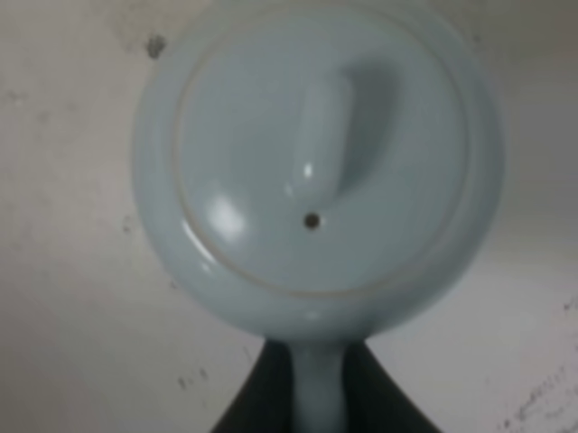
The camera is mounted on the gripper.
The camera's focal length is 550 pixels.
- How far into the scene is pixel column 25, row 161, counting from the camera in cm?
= 22.3
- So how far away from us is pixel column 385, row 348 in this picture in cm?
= 21.6
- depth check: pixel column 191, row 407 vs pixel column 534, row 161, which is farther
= pixel column 191, row 407
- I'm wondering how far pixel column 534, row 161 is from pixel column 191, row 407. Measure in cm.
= 16.7
